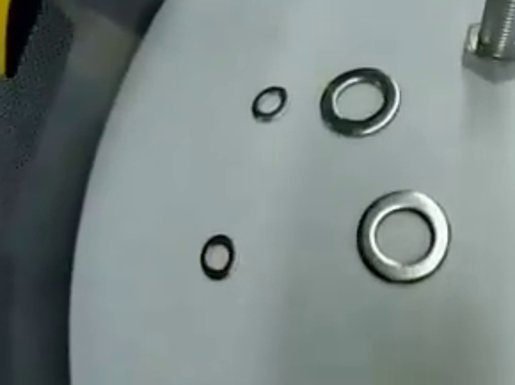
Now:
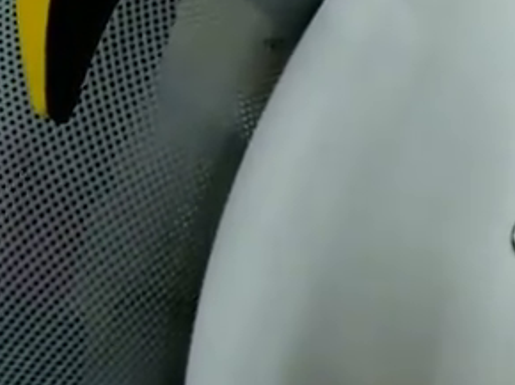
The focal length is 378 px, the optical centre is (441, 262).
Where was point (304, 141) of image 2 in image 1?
[138, 98]
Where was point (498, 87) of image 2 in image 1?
[254, 23]
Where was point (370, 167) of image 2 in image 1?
[172, 99]
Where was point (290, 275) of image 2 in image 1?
[126, 182]
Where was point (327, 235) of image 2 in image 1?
[146, 148]
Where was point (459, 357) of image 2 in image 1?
[218, 201]
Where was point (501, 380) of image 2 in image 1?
[247, 211]
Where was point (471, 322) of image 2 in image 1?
[225, 173]
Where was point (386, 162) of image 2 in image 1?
[181, 92]
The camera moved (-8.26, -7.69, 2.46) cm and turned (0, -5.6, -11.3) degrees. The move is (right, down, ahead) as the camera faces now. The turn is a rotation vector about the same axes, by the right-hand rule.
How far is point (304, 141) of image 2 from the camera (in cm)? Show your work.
Match in image 1: (138, 98)
Lens distortion: too large to triangulate
Depth by eye ≈ 14.1 cm
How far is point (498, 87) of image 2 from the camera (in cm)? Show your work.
Match in image 1: (254, 23)
Lens distortion: too large to triangulate
Depth by eye ≈ 14.2 cm
